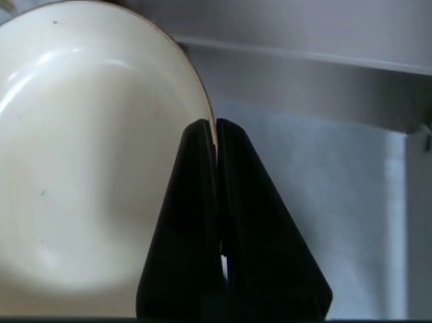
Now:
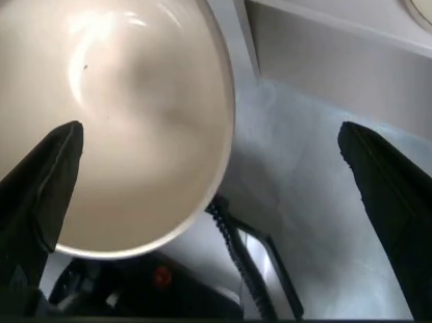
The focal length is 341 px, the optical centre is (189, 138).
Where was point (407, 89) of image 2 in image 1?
[316, 83]
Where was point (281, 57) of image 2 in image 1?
[208, 76]
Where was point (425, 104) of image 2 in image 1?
[333, 93]
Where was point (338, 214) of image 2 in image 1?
[293, 205]
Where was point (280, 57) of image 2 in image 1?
[208, 76]
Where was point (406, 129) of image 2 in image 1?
[323, 117]
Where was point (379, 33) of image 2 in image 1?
[234, 46]
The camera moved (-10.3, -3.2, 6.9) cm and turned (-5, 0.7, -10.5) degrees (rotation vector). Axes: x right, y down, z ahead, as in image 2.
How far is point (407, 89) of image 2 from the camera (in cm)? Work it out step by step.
Same point in image 1: (316, 83)
Lens distortion: small
With the camera's turn undone = (316, 83) rotated by (5, -0.7, 10.5) degrees = (324, 77)
Shift in x = 324 - 407 = -83 px
Pixels from centre = 324 - 189 = 135 px
Depth = (focal length * move right - pixels from centre * move ahead) / shift = (341 * (-10.3) - 135 * 6.9) / (-83) = (-3512.3 - 931.5) / (-83) = -4443.8 / (-83) = 53.5 cm
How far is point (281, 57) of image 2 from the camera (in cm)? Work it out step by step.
Same point in image 1: (208, 76)
Lens distortion: small
With the camera's turn undone = (208, 76) rotated by (5, -0.7, 10.5) degrees = (218, 49)
Shift in x = 218 - 281 = -63 px
Pixels from centre = 218 - 189 = 29 px
Depth = (focal length * move right - pixels from centre * move ahead) / shift = (341 * (-10.3) - 29 * 6.9) / (-63) = (-3512.3 - 200.1) / (-63) = -3712.4 / (-63) = 58.9 cm
